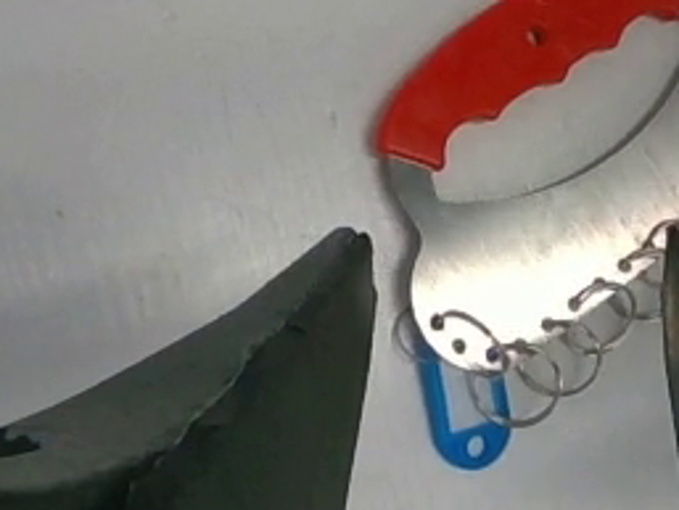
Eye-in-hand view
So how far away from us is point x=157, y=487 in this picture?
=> 6.7 centimetres.
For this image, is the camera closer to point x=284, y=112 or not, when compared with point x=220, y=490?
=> No.
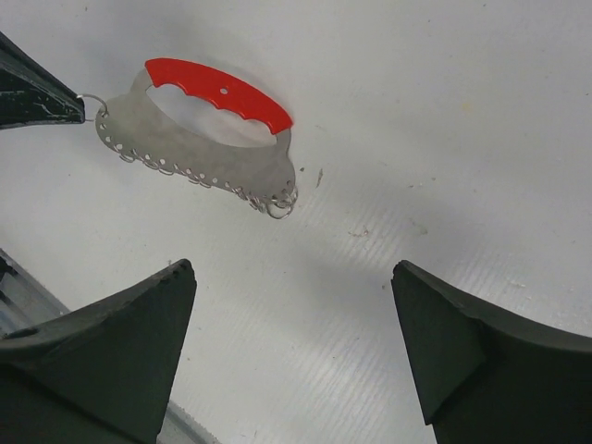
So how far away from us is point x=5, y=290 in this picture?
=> 38.8 centimetres.
